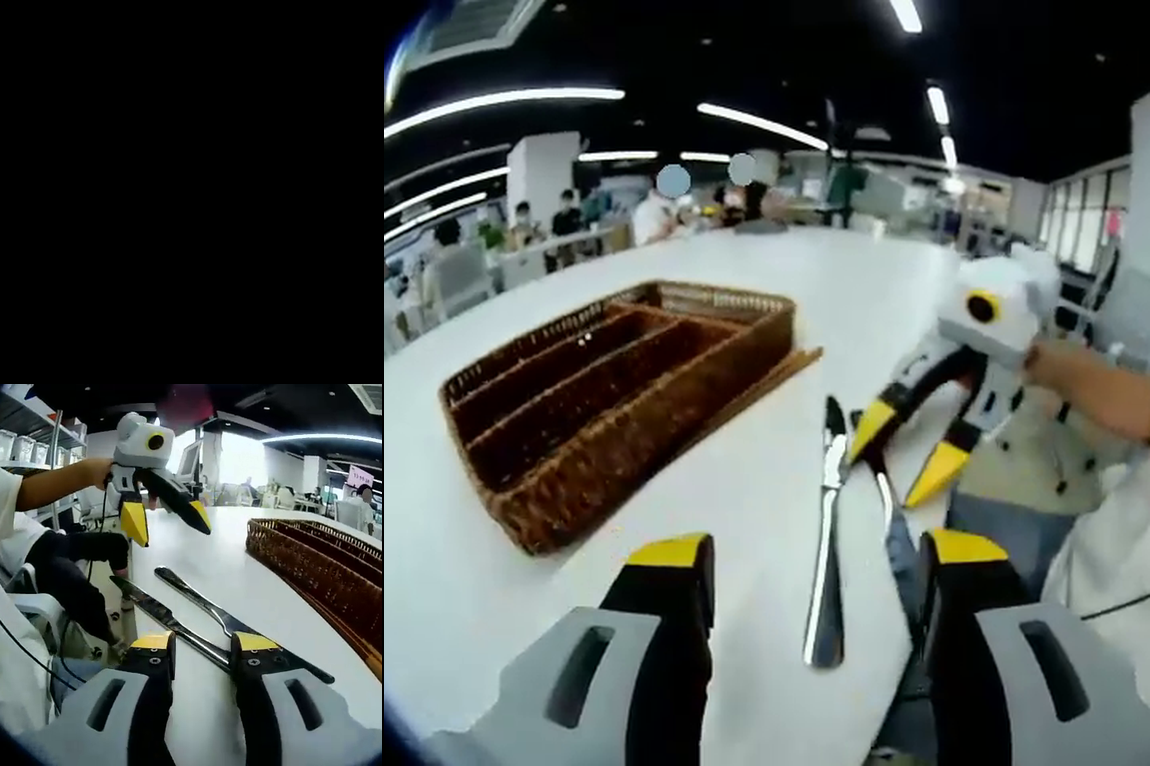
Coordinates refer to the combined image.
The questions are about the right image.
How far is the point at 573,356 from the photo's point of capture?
1.028ft

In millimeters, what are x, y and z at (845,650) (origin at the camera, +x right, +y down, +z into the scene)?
(33, 122, 117)

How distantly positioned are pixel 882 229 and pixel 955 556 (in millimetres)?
1753

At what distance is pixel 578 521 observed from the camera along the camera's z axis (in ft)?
0.566

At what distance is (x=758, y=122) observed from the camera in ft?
11.767

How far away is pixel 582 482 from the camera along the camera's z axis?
0.172 m

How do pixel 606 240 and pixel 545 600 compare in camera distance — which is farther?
pixel 606 240

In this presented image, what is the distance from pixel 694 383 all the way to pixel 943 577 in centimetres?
20.9

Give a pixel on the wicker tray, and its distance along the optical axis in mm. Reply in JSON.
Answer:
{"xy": [617, 391], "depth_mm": 281}

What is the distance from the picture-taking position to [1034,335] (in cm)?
16.9

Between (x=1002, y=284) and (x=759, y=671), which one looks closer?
(x=759, y=671)

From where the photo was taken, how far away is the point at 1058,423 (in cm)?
133.5

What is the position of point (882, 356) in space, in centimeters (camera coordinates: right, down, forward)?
(13.0, -3.0, 36.6)

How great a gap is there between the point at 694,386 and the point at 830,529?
138 mm

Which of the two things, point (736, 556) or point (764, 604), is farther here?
point (736, 556)

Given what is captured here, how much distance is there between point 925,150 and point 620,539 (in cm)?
586.5

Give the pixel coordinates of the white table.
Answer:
[498, 591]

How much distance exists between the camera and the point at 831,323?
17.66 inches

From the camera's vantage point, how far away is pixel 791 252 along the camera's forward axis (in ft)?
3.030
